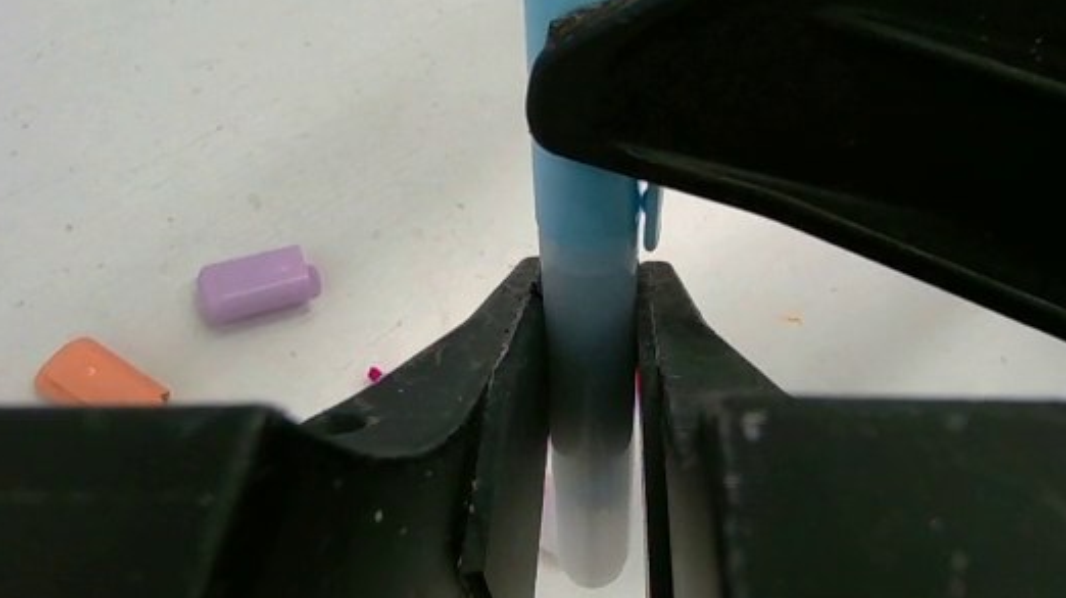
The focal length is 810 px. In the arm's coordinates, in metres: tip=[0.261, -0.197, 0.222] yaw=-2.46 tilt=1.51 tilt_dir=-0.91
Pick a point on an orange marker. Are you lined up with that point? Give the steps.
Orange marker: at (84, 374)
Where the gripper would land if lowered vertically: (597, 277)
Error right in the image ~ -0.140 m
Error up in the image ~ 0.036 m, ignoring height (the point only appears below the landing spot because of the viewpoint)
Image right, in the arm's axes = (cos(yaw), sin(yaw)) = (cos(-2.46), sin(-2.46)) = (-0.777, -0.630)
Image up, in the arm's axes = (-sin(yaw), cos(yaw)) = (0.630, -0.777)
Move = error right * image right + error up * image up = -0.140 * (-0.777, -0.630) + 0.036 * (0.630, -0.777) = (0.131, 0.060) m
Goal = tip + move = (0.261, -0.197) + (0.131, 0.060) = (0.392, -0.137) m
Length of the move = sqrt(0.131**2 + 0.060**2) = 0.144 m
Lined up (within 0.02 m)? 0.144 >= 0.02, so no
